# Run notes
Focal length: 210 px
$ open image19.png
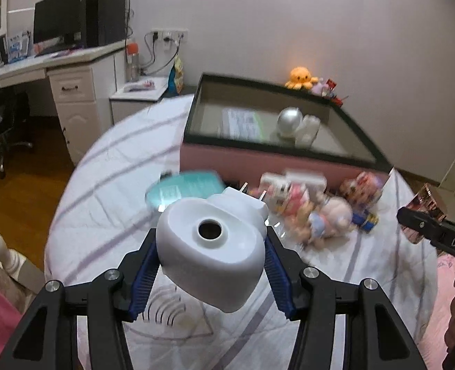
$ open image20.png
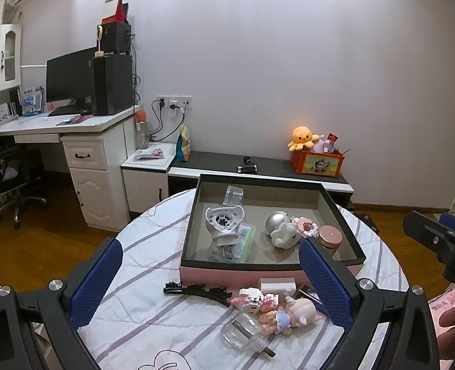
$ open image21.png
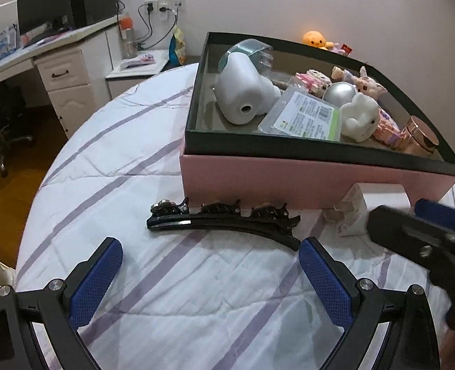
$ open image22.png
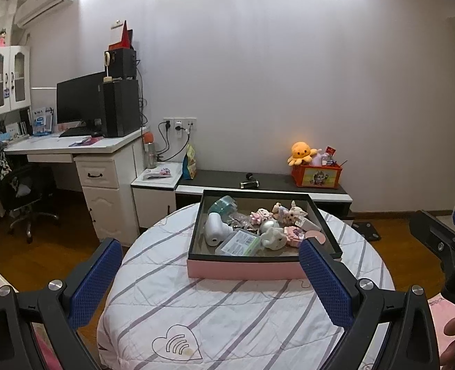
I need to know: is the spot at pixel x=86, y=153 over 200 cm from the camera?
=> No
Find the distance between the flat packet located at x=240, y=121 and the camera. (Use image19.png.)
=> Around 28.3 cm
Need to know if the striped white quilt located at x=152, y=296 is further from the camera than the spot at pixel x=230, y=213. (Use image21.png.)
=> No
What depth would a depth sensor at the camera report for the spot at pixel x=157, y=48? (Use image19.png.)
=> Around 114.3 cm
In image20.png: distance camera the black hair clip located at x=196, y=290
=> Around 26.5 cm
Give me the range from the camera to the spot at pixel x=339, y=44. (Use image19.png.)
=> Around 109.2 cm
